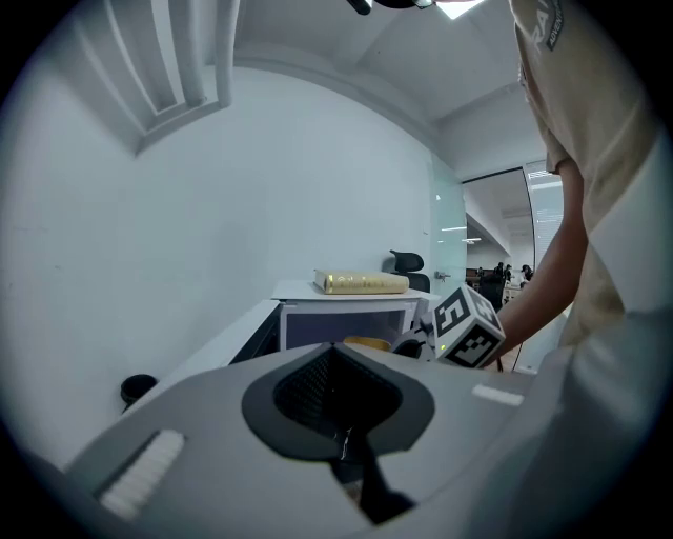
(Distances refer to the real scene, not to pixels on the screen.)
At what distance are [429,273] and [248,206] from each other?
1602 millimetres

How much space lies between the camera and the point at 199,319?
0.664 metres

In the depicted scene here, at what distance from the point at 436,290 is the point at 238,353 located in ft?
5.904

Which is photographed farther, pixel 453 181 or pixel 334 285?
pixel 453 181

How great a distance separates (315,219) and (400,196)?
811 millimetres

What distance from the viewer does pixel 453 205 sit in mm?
1652

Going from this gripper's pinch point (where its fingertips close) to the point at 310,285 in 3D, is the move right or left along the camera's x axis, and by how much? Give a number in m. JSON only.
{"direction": "left", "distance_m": 0.076}

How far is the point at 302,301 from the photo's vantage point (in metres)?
0.294

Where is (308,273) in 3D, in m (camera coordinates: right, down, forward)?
(-0.161, 0.029, 0.931)

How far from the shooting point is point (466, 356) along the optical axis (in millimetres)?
133

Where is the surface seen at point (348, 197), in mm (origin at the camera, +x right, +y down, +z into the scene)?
(87, -483, 1025)

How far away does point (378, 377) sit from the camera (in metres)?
0.060

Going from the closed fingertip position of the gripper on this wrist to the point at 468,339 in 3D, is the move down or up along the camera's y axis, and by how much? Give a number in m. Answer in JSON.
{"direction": "down", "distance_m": 0.021}

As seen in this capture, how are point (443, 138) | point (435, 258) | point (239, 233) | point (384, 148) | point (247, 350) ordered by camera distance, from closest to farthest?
1. point (247, 350)
2. point (239, 233)
3. point (384, 148)
4. point (435, 258)
5. point (443, 138)

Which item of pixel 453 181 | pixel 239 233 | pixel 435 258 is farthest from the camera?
pixel 453 181

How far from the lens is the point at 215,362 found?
0.314 feet

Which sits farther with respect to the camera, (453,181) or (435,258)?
(453,181)

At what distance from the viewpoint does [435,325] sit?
0.180 meters

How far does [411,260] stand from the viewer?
45.65 inches

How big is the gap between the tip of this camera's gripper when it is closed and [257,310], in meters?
0.157

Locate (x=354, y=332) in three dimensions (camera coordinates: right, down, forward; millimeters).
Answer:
(62, 207, 491)

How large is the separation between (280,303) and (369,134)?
1503 millimetres

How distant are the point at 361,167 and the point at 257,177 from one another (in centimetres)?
73.6

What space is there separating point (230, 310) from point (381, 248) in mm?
1062

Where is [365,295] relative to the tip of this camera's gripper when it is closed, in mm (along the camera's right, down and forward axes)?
(58, 7, 237)

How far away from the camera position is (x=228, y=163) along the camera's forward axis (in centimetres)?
68.5

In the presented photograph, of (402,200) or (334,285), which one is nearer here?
(334,285)
